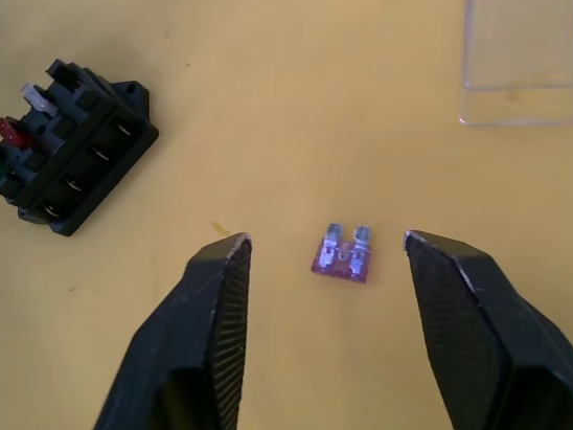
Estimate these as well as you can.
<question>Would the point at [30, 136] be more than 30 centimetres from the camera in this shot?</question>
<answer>nope</answer>
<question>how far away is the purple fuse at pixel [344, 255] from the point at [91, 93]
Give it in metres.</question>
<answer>It's about 0.120 metres.</answer>
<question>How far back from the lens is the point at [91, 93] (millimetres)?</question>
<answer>The depth is 164 millimetres.</answer>
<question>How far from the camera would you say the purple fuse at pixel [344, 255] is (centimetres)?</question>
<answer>Approximately 13.2 centimetres.</answer>
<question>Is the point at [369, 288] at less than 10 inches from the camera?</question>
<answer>yep</answer>
